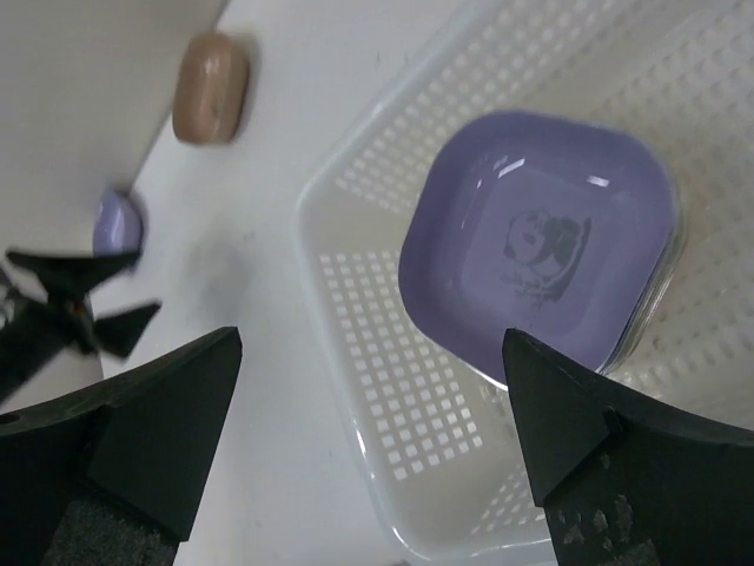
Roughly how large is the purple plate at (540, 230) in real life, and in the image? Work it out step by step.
True span: about 14.3 cm
Opposite edges: (480, 370), (583, 124)
Span in the image = sqrt((583 - 480)^2 + (370 - 124)^2) = 267 px
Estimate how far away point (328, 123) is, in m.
0.473
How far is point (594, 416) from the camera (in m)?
0.083
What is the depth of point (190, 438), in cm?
11.2
